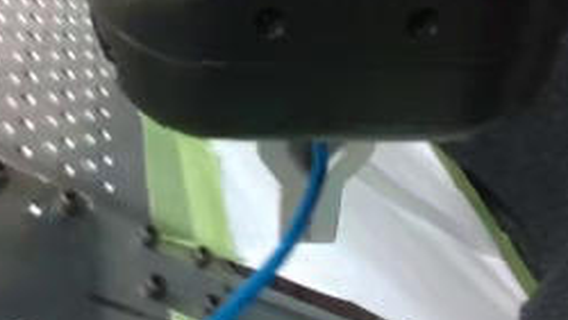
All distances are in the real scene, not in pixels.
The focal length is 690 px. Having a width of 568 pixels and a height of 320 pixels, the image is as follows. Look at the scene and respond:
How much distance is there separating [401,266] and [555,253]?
30.1 cm

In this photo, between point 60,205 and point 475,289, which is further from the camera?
point 475,289

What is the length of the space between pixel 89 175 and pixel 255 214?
11.2cm

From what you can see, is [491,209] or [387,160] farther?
[491,209]

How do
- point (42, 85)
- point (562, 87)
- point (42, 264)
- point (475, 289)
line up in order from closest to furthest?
point (42, 264) → point (42, 85) → point (475, 289) → point (562, 87)

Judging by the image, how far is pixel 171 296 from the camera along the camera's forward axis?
29.2 centimetres

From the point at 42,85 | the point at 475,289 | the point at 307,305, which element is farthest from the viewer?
the point at 475,289

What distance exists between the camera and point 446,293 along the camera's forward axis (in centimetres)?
51.7

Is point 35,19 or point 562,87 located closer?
point 35,19

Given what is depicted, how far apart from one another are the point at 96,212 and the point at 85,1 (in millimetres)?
198

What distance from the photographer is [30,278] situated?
0.243 metres

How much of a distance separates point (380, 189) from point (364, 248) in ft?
0.413

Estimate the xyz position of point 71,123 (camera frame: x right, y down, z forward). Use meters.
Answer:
(-0.104, -0.018, 0.336)

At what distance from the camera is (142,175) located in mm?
344

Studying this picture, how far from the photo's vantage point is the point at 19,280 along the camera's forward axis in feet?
0.783

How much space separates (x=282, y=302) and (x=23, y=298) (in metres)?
0.155

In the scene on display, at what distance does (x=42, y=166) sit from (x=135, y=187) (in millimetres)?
50

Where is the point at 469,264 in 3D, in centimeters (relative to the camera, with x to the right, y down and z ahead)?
(16.4, 9.3, 61.7)

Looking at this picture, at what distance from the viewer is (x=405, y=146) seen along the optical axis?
752 millimetres

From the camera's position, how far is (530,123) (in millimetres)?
787

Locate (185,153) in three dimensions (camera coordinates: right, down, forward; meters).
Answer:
(-0.056, -0.004, 0.391)

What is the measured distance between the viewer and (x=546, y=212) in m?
0.763

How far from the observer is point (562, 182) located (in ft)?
2.464
